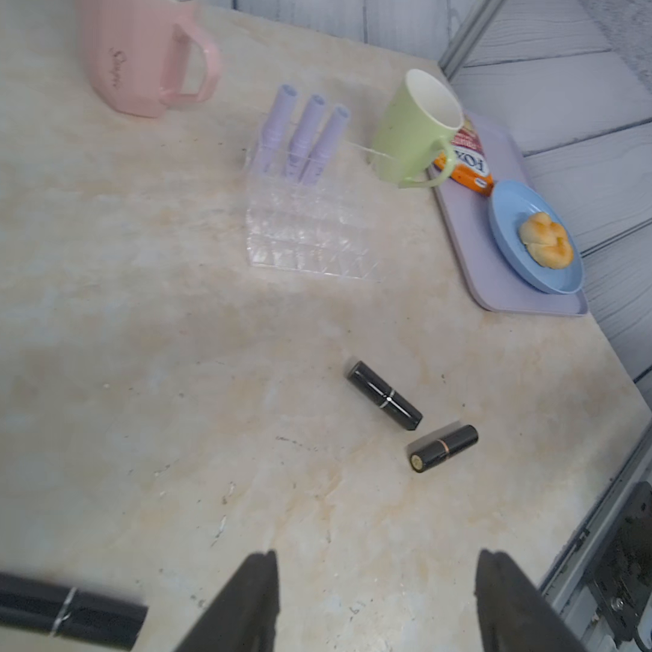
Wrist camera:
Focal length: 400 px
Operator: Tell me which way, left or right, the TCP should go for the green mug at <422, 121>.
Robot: Right
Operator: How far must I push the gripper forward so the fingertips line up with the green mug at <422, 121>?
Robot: 43.2 cm
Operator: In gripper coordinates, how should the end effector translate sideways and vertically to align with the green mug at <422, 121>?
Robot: Right 6.3 cm; up 8.3 cm
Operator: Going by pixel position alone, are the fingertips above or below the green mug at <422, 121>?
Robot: Below
